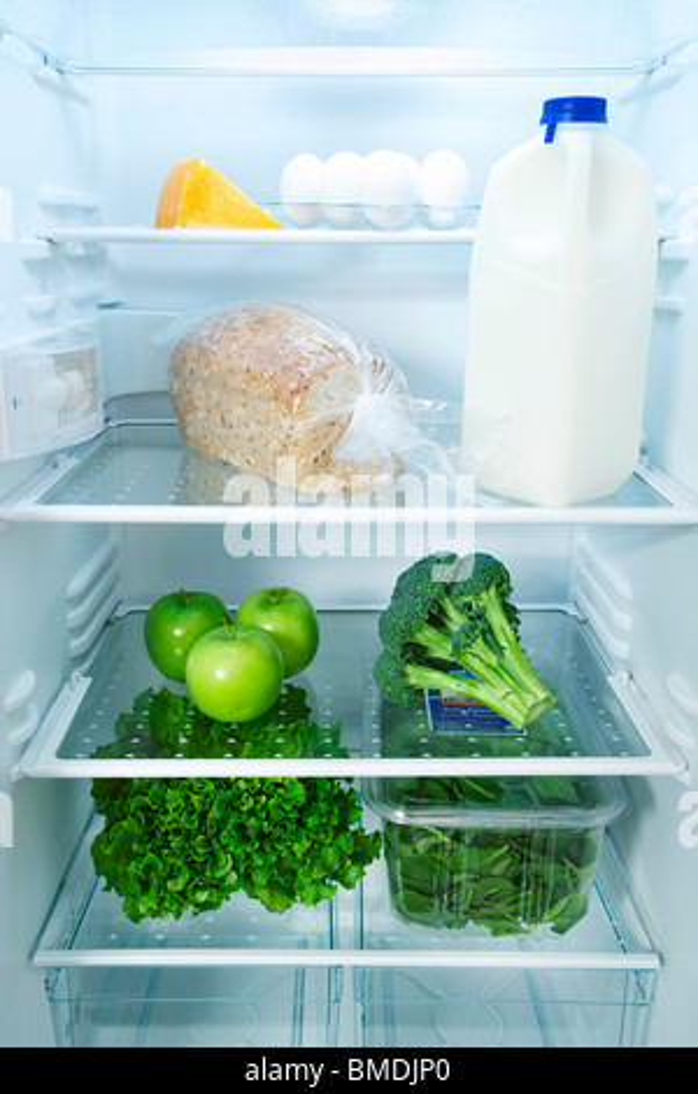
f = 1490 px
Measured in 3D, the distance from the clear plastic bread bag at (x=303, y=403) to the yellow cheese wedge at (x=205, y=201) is 172 mm.
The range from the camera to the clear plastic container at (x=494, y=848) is 1141 mm.
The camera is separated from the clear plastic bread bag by 1054 mm.
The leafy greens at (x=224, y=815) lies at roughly 1119 mm from the camera.
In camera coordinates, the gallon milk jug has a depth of 975 mm.
